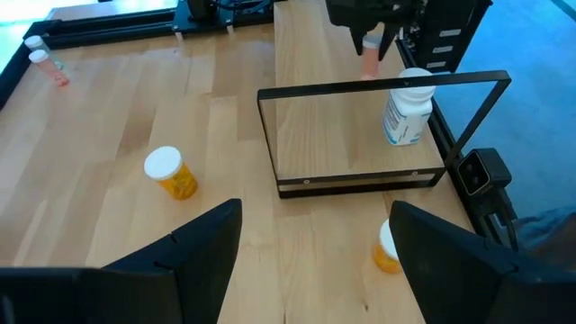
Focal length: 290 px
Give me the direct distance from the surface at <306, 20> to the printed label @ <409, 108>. The distance from the surface at <306, 20> to the printed label @ <409, 108> is 31 cm.
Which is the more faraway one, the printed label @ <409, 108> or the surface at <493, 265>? Of the printed label @ <409, 108> and the surface at <493, 265>, the one farther from the camera is the printed label @ <409, 108>.
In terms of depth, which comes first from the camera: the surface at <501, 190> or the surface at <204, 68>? Checking the surface at <501, 190> against the surface at <204, 68>, the one with less depth is the surface at <501, 190>.
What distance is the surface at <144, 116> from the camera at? The camera sees the surface at <144, 116> at a depth of 49 cm.
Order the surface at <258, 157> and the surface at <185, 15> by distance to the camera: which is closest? In the comparison between the surface at <258, 157> and the surface at <185, 15>, the closer to the camera is the surface at <258, 157>.
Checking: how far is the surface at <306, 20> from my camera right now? From the viewpoint of this photo, the surface at <306, 20> is 53 cm away.
